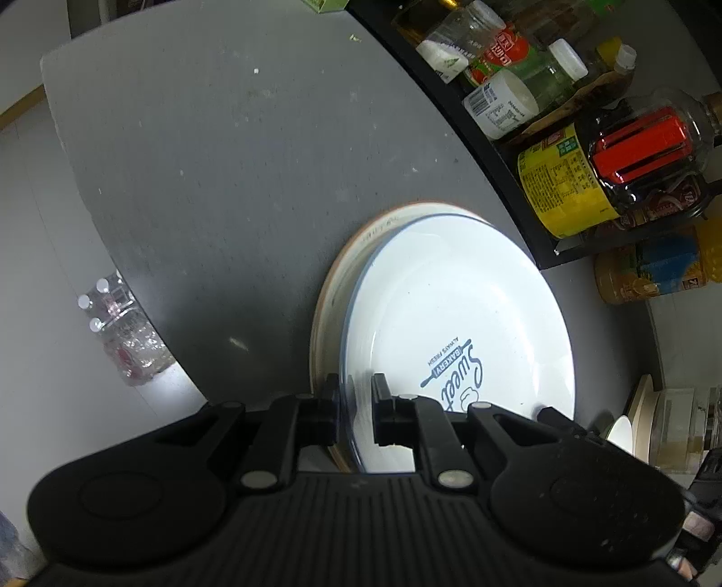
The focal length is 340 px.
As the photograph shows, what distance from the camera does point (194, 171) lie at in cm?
17.5

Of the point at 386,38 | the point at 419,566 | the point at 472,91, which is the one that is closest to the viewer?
the point at 419,566

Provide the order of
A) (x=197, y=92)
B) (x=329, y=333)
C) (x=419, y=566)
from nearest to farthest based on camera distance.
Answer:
(x=419, y=566) → (x=329, y=333) → (x=197, y=92)

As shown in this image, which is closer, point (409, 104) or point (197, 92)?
point (197, 92)

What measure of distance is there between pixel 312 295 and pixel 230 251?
2.12 inches

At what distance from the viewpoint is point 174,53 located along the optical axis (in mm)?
174

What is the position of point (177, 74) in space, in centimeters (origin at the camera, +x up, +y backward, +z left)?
(15.5, -17.4, 12.6)

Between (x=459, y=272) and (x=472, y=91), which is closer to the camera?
(x=459, y=272)

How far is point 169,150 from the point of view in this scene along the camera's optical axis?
169mm

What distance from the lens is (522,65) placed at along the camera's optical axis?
22.4 cm

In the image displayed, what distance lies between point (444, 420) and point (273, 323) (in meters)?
0.122

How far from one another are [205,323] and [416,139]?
0.214 metres

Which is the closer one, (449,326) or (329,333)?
(329,333)

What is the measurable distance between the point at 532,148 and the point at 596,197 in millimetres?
82

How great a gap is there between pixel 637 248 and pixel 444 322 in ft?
1.107

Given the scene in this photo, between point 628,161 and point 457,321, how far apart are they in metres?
0.190

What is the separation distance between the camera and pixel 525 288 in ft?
0.721

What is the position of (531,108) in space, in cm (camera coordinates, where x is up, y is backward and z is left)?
(16.8, -23.9, -15.5)

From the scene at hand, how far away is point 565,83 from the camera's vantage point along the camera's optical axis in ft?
0.670

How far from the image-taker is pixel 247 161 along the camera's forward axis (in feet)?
0.624

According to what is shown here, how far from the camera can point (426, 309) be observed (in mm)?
192

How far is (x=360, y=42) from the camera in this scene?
0.254 m

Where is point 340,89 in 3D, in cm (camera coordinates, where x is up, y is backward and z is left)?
(16.4, -23.2, 1.4)
